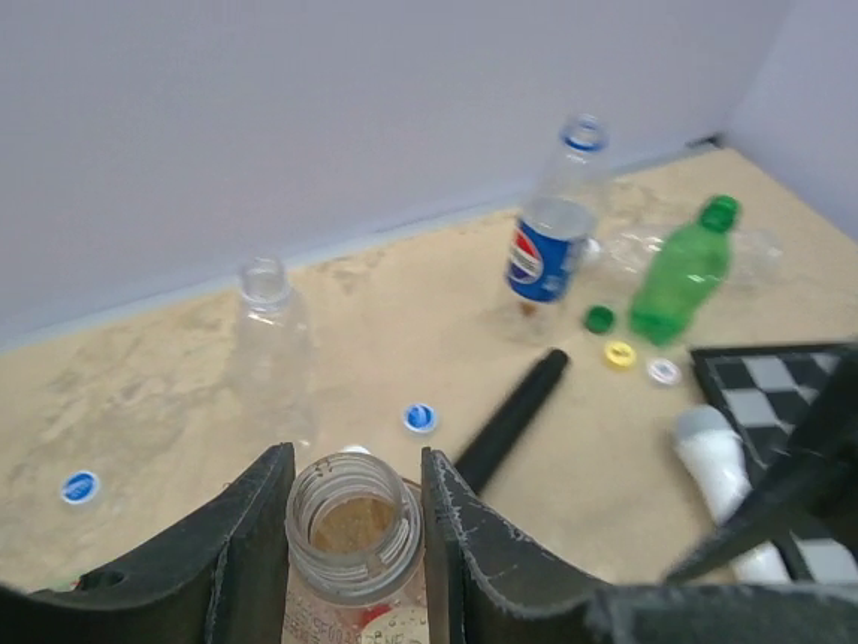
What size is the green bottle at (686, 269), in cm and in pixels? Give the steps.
Actual span: about 15.5 cm
Edge pixels: (639, 333), (737, 202)
Apparent span = sqrt((737 - 639)^2 + (333 - 202)^2) = 164 px
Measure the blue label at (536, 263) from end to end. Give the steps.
Actual span: about 5.6 cm
Edge pixels: (510, 255), (571, 275)
Apparent span = sqrt((571 - 510)^2 + (275 - 255)^2) = 64 px
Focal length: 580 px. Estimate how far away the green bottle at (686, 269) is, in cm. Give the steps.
Depth = focal length * actual span / apparent span = 580 * 15.5 / 164 = 54.8 cm
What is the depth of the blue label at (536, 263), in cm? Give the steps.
Depth = focal length * actual span / apparent span = 580 * 5.6 / 64 = 50.8 cm
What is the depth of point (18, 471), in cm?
49.4
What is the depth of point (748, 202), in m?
0.732
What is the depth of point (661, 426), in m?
0.532
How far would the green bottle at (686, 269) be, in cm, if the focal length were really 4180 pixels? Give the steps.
Depth = focal length * actual span / apparent span = 4180 * 15.5 / 164 = 395.1 cm
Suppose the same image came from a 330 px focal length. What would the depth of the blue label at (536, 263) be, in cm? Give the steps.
Depth = focal length * actual span / apparent span = 330 * 5.6 / 64 = 28.9 cm
